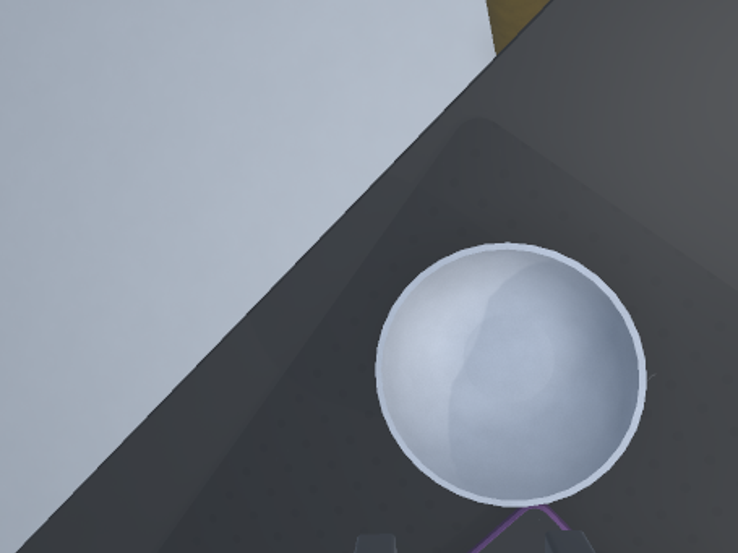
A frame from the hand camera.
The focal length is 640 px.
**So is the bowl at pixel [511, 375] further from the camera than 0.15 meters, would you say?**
Yes.

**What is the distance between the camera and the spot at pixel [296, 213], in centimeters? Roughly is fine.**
118 centimeters.

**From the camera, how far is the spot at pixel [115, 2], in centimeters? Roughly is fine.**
125 centimeters.

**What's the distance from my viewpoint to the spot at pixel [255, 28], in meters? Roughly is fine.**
1.18 meters.

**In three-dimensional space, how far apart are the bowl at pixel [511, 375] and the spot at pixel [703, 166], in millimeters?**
142 millimeters.

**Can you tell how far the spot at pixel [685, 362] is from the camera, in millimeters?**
317 millimeters.

